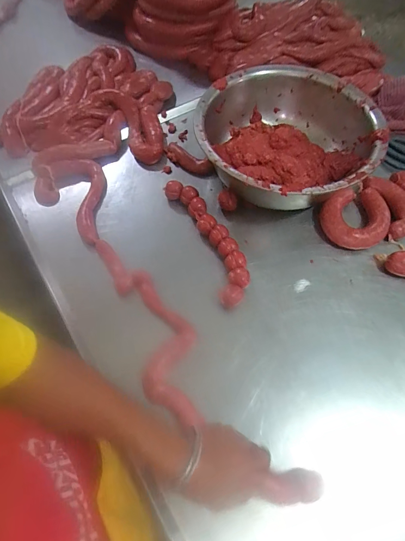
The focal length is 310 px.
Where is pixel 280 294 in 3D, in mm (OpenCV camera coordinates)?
(134, 41, 531)

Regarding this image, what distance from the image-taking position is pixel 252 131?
66.2 centimetres

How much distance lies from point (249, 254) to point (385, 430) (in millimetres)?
350

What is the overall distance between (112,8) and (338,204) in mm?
1105

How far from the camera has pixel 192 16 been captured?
823 millimetres

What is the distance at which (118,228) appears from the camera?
0.603m

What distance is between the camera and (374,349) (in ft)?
1.606

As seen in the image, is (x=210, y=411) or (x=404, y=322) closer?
(x=210, y=411)

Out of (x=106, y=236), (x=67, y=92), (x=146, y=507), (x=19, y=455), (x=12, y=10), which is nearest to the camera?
(x=19, y=455)

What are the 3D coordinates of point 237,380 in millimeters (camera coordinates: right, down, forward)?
(52, 162, 457)

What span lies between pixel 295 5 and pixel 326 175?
0.511 m

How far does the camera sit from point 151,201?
0.636 meters

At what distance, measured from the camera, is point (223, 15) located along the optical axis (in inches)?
32.72

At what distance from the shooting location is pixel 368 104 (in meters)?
0.585

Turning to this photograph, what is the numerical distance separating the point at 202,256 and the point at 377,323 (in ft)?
1.034

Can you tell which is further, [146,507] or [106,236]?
[106,236]

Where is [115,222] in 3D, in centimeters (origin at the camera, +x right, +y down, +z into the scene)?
(-17.2, -9.5, 61.0)

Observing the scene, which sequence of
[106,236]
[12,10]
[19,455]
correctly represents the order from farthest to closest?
[12,10]
[106,236]
[19,455]

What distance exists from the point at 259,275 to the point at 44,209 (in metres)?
0.447

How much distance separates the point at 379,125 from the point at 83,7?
39.60 inches

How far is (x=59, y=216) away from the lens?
0.610 m

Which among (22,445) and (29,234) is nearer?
(22,445)

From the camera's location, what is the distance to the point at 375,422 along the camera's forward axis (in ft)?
1.484
